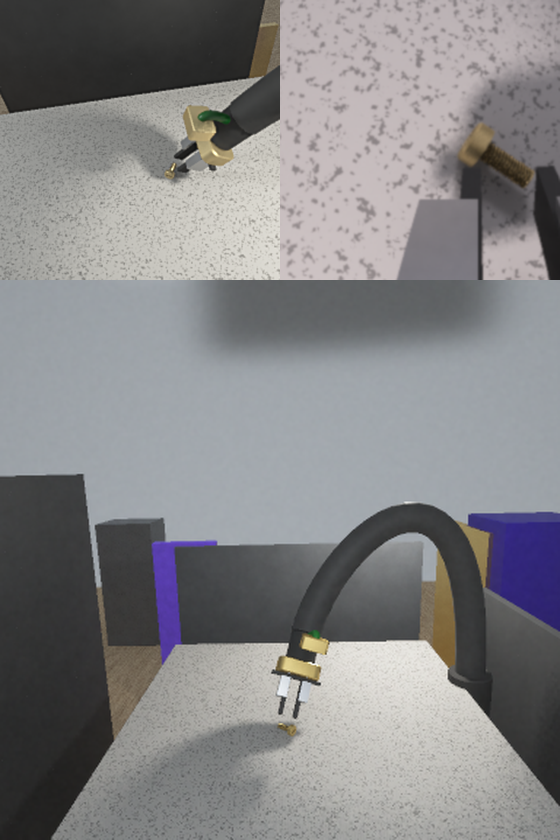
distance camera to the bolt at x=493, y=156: 136 mm
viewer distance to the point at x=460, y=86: 156 mm
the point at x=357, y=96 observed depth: 150 mm
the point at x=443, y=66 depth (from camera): 158 mm
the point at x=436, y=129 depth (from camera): 150 mm
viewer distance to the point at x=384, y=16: 161 mm
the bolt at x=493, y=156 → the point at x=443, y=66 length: 52 mm
